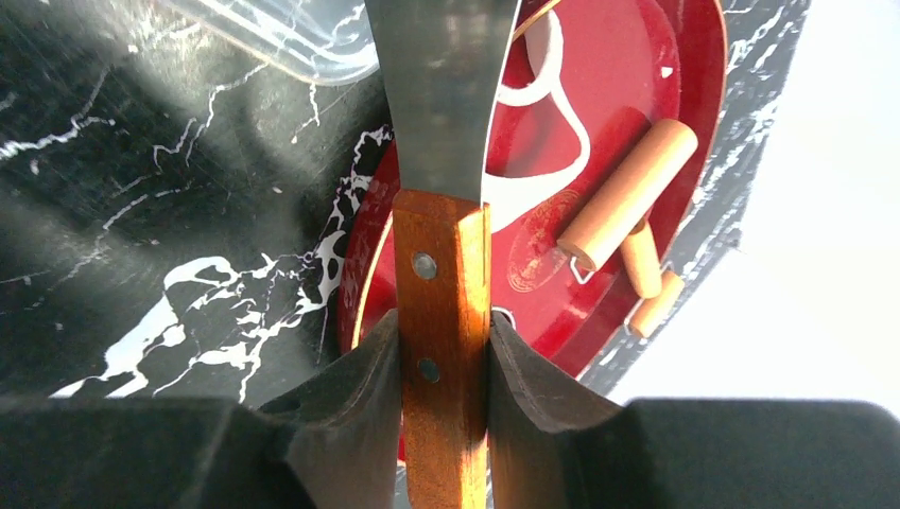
* **the wooden rolling pin at pixel (633, 188) maximum length:** 11 centimeters.
* **the wooden rolling pin at pixel (633, 188) - width:** 3 centimeters.
* **measured depth of the red plate at pixel (642, 76):** 26 centimeters.
